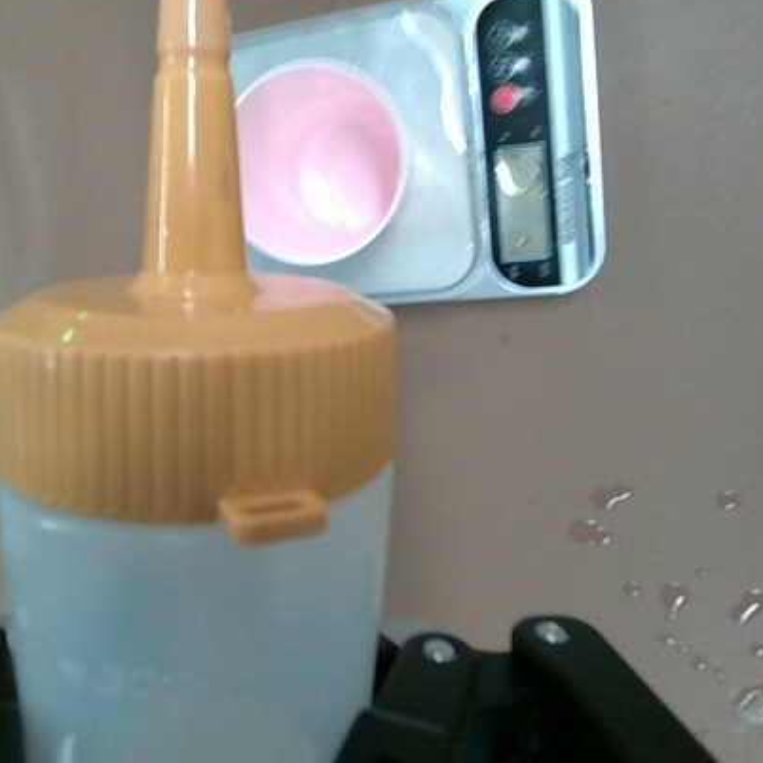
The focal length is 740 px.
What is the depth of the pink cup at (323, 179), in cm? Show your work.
True size ≈ 8.5 cm
Endpoints: (316, 62), (329, 263)
Size in the image = √((329 − 316)² + (263 − 62)²) = 201 px
Distance from the camera = focal length × true size / size in the image = 740 × 8.5 / 201 = 31.3 cm
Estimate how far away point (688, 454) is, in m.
0.363
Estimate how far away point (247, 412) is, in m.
0.069
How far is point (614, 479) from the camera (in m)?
0.376
